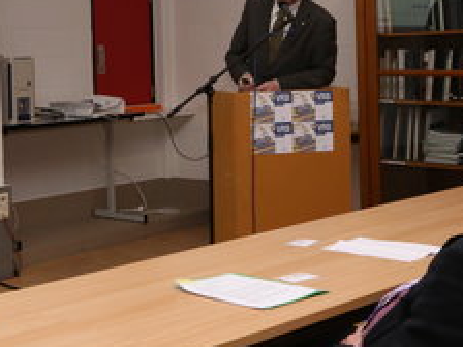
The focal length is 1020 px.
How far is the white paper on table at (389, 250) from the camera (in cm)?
261.9
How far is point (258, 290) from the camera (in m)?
2.23
